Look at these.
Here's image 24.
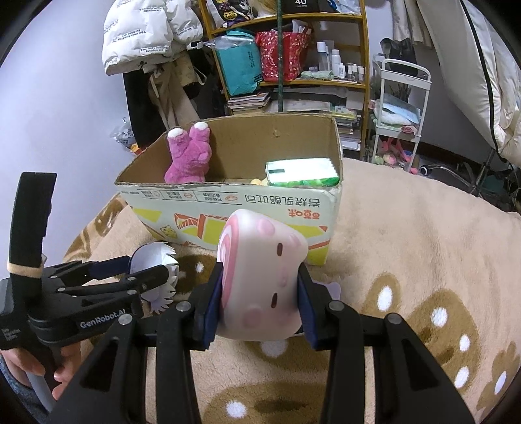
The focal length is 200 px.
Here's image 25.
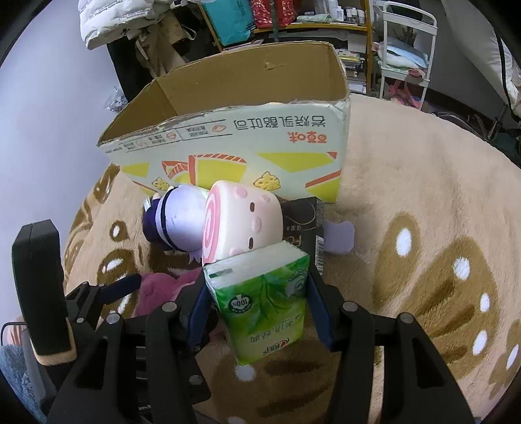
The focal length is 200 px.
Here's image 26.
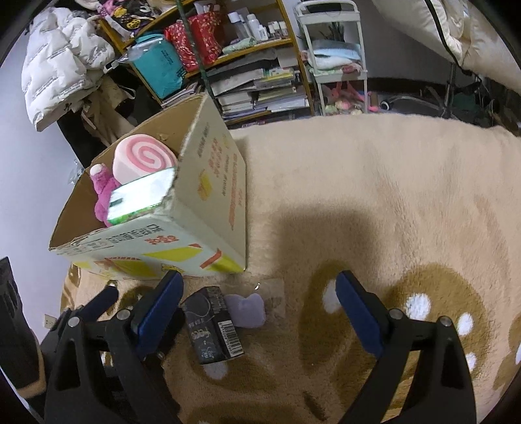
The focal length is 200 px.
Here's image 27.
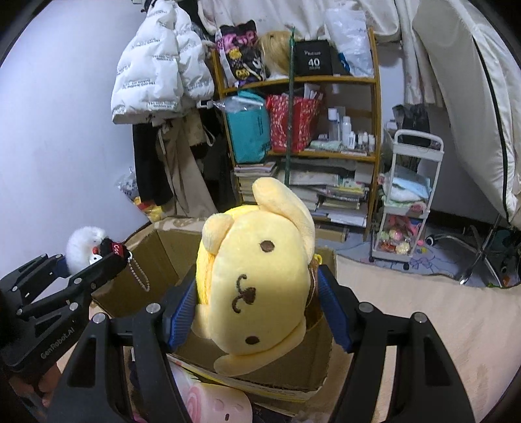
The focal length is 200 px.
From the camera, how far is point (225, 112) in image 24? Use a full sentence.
Point (225, 112) in image 24 is at a depth of 966 millimetres.
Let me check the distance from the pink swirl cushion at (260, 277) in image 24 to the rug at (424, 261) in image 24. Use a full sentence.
distance from the pink swirl cushion at (260, 277) in image 24 to the rug at (424, 261) in image 24 is roughly 225 millimetres
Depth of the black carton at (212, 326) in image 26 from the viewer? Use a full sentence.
Seen from the camera, the black carton at (212, 326) in image 26 lies at a depth of 137 millimetres.
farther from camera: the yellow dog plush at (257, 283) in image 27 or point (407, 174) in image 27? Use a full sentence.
From the camera's viewpoint, the farther of the yellow dog plush at (257, 283) in image 27 and point (407, 174) in image 27 is point (407, 174) in image 27.
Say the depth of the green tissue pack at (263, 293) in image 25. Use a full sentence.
The range from the camera to the green tissue pack at (263, 293) in image 25 is 92 millimetres.
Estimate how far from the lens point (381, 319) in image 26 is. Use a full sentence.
Point (381, 319) in image 26 lies at roughly 63 millimetres from the camera.
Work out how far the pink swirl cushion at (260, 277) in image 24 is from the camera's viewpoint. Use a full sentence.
Looking through the camera, the pink swirl cushion at (260, 277) in image 24 is about 88 millimetres away.
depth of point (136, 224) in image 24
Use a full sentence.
As far as I can tell, point (136, 224) in image 24 is 302 millimetres from the camera.
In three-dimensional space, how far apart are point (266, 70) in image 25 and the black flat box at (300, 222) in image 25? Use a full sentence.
The vector from point (266, 70) in image 25 to the black flat box at (300, 222) in image 25 has a length of 187 millimetres.
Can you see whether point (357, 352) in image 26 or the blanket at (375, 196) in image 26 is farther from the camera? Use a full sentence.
Ranking point (357, 352) in image 26 and the blanket at (375, 196) in image 26 by depth, the farther comes out as the blanket at (375, 196) in image 26.
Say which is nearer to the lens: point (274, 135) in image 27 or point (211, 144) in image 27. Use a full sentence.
In the comparison between point (274, 135) in image 27 and point (211, 144) in image 27, the closer to the camera is point (274, 135) in image 27.
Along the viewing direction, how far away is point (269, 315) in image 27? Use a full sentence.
The range from the camera to point (269, 315) in image 27 is 86 millimetres.
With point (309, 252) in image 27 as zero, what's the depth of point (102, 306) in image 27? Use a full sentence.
The depth of point (102, 306) in image 27 minus the depth of point (309, 252) in image 27 comes out to 49 millimetres.
